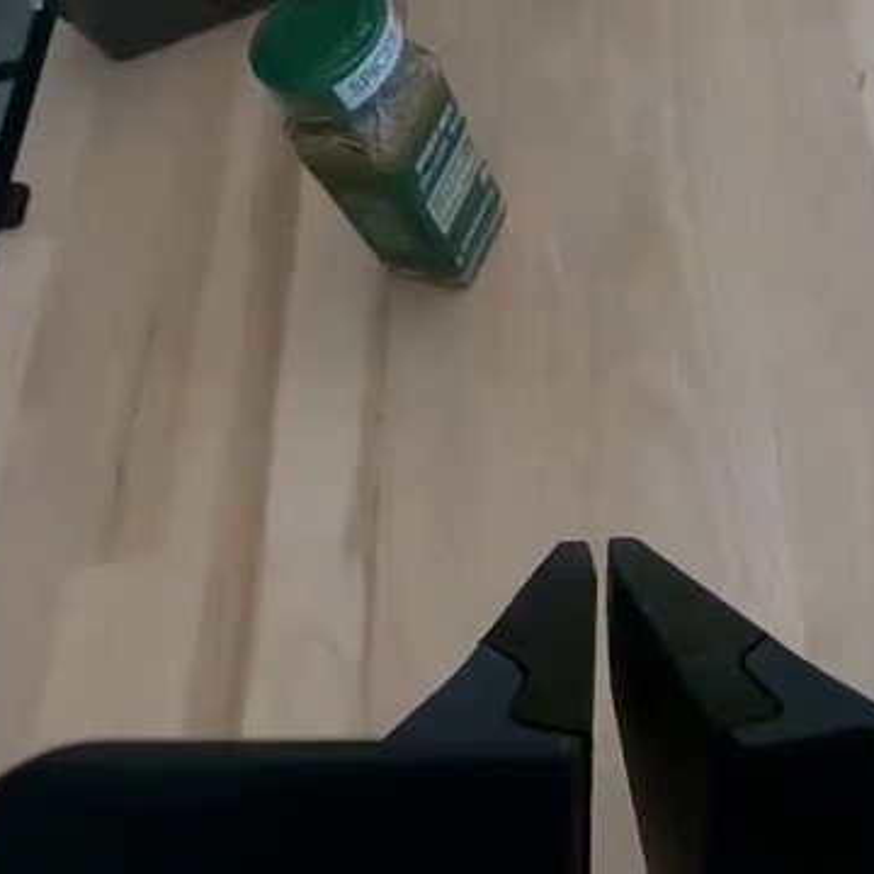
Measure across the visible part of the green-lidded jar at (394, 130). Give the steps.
Physical size ≈ 5.3 cm
Edges: (313, 174), (455, 99)
Size in pixels = √((455 - 313)² + (174 - 99)²) = 161 px
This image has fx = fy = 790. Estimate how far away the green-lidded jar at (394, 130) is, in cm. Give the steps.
Depth = focal length × physical size / size in pixels = 790 × 5.3 / 161 = 26.0 cm
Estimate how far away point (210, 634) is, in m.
0.29
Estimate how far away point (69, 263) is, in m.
0.39
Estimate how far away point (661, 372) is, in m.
0.27
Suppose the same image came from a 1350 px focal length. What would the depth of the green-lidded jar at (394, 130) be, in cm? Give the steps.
Depth = focal length × physical size / size in pixels = 1350 × 5.3 / 161 = 44.4 cm
